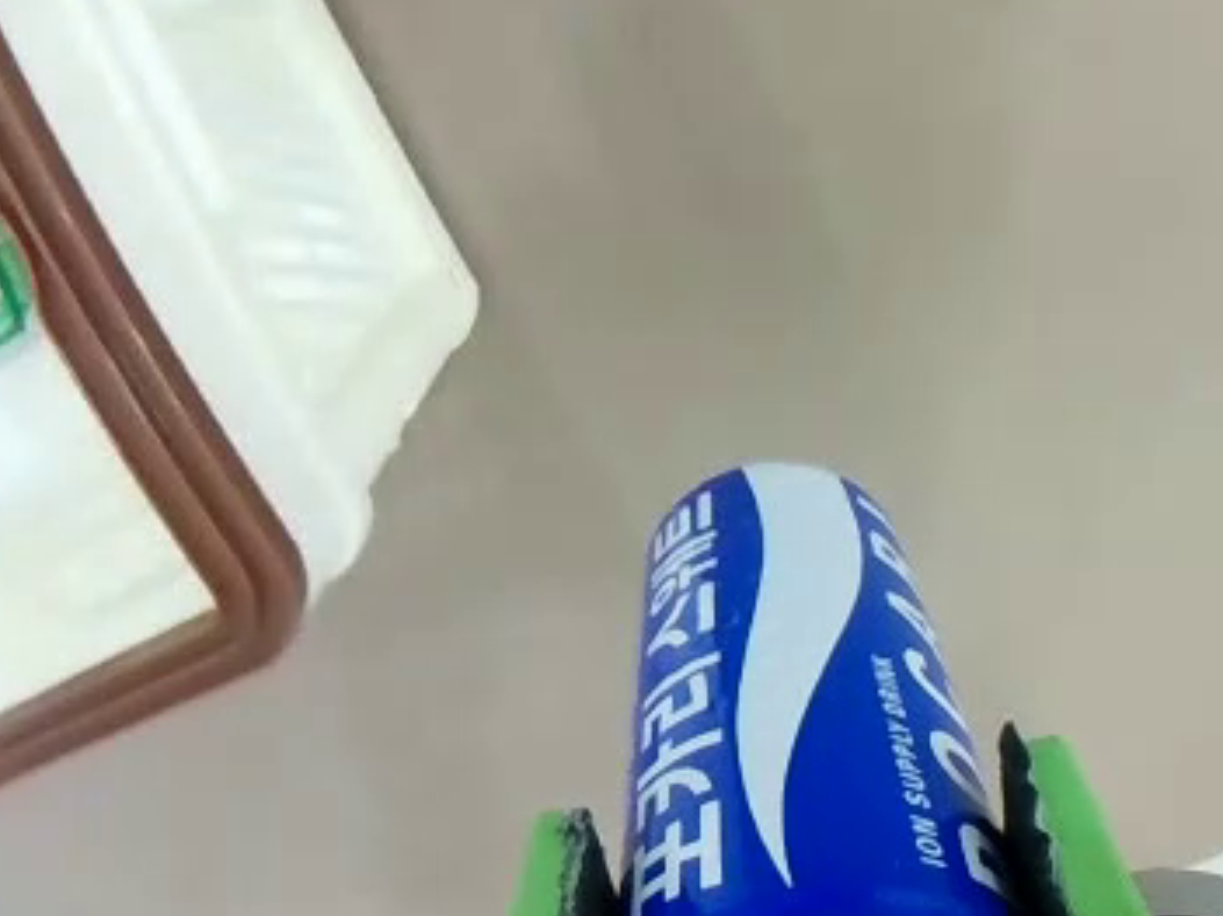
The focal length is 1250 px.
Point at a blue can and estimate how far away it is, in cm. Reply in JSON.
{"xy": [810, 823], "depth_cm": 12.4}
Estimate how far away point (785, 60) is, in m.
0.37
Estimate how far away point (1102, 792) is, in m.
0.49
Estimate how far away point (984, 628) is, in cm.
45.1
